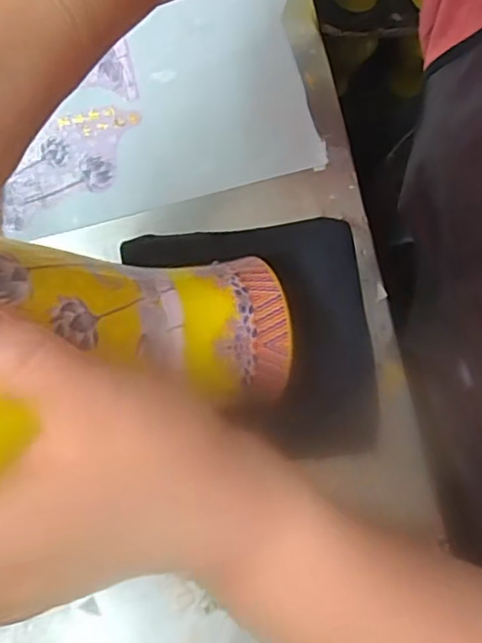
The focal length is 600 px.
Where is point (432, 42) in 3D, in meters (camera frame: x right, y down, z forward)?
(0.107, -0.154, 0.304)

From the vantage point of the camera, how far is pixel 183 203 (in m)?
0.398

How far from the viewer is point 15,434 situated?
211 millimetres

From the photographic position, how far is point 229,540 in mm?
227

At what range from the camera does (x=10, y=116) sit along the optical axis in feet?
0.547

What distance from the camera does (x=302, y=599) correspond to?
0.235 metres

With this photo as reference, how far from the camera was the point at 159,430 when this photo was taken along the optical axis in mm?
214

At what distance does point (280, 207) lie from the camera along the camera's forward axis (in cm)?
40.4

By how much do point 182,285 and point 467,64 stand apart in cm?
16.7

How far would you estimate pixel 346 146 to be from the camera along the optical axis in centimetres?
40.8

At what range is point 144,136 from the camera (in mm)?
410

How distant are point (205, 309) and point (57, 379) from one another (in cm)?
8.0

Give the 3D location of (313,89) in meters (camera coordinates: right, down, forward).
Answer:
(0.054, -0.173, 0.418)

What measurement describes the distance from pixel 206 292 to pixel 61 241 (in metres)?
0.168

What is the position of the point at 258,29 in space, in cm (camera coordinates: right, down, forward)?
(1.3, -22.1, 41.6)
